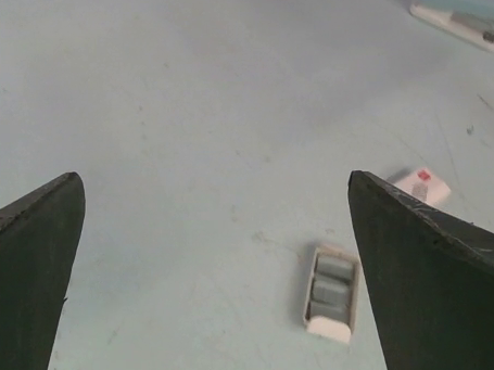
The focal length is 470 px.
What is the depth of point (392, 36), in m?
0.510
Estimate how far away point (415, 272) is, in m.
0.099
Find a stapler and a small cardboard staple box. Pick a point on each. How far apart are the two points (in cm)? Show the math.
Stapler: pixel (472, 11), depth ≈ 49.5 cm
Small cardboard staple box: pixel (334, 282), depth ≈ 33.6 cm
Difference in the image plane ≈ 30.1 cm
Depth difference = 49.5 - 33.6 = 15.9 cm
Total distance = √(difference in the image plane² + depth difference²) = √(30.1² + 15.9²) = 34.0 cm
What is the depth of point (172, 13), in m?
0.490
